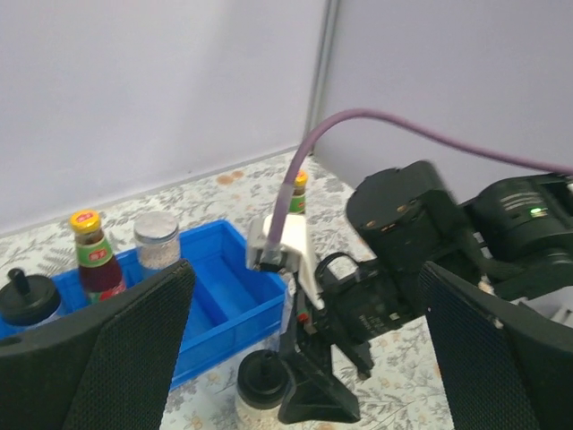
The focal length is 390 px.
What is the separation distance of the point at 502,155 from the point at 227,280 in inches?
19.41

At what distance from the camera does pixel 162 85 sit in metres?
0.759

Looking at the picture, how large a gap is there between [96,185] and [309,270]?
2.115ft

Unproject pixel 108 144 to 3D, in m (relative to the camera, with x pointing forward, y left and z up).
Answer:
(0.760, 0.338, 0.134)

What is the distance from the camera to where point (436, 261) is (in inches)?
10.42

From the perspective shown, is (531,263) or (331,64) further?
(331,64)

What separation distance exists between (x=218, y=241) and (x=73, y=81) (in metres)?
0.355

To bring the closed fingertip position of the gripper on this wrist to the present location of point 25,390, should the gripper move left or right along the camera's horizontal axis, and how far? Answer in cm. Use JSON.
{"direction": "left", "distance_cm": 5.0}

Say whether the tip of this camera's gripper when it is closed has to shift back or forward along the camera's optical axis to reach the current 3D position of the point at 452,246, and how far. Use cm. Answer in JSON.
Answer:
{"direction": "forward", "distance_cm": 10.9}

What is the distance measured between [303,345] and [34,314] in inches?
14.32

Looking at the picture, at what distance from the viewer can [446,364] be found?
118mm

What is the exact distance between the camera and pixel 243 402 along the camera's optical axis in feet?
1.406

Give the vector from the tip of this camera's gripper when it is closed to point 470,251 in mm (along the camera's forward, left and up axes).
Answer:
(103, -116, -4)

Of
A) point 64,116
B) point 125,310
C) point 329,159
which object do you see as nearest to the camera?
point 125,310

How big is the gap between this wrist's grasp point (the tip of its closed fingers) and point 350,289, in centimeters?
16.5

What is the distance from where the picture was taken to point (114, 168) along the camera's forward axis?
2.614 feet

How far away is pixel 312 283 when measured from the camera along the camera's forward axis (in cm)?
29.7

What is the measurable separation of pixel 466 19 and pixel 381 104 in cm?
25.5

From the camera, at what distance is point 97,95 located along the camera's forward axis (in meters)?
0.695

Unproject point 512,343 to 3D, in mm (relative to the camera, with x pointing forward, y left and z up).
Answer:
(79, -49, -28)

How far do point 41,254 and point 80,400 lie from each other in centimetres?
71.0

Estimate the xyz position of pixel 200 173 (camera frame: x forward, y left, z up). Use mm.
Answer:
(941, 205, 99)

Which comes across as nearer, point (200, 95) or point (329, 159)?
point (200, 95)

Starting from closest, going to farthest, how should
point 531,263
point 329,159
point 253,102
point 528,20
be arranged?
point 531,263
point 528,20
point 253,102
point 329,159

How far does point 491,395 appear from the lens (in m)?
0.088

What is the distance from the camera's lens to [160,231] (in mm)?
531

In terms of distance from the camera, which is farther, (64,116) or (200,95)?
(200,95)
